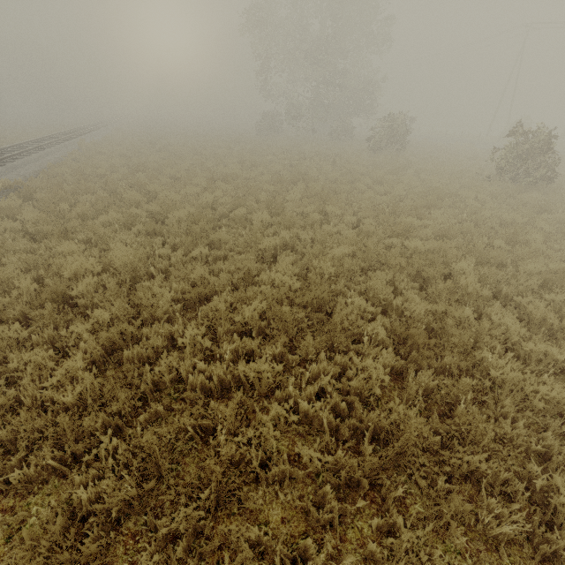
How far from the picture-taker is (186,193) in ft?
39.4

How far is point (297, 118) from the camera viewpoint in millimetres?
28875

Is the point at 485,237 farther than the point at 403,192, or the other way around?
the point at 403,192

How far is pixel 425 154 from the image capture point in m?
22.0

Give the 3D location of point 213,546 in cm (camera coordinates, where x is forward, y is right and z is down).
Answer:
(248, -61, 231)

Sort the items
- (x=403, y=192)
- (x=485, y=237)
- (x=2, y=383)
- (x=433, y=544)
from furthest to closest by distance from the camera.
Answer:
(x=403, y=192) → (x=485, y=237) → (x=2, y=383) → (x=433, y=544)

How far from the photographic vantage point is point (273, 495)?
3.01 meters

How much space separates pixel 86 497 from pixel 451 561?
3.52 meters

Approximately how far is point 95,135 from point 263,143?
16.5 meters

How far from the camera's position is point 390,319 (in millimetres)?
5551

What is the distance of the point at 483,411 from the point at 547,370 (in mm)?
1649

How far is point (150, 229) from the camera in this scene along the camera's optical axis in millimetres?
7930

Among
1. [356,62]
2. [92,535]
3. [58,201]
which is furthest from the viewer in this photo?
[356,62]

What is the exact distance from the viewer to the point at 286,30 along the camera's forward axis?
95.7ft

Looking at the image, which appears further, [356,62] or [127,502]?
[356,62]

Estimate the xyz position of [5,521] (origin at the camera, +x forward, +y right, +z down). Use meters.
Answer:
(2.75, -2.69, 2.32)

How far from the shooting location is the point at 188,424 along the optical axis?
10.9 feet

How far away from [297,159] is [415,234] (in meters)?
12.2

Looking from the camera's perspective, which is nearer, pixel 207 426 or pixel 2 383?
pixel 207 426

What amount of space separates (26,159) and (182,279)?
16.2 meters

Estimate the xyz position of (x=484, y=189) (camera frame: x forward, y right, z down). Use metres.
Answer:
(12.09, 8.63, -3.98)
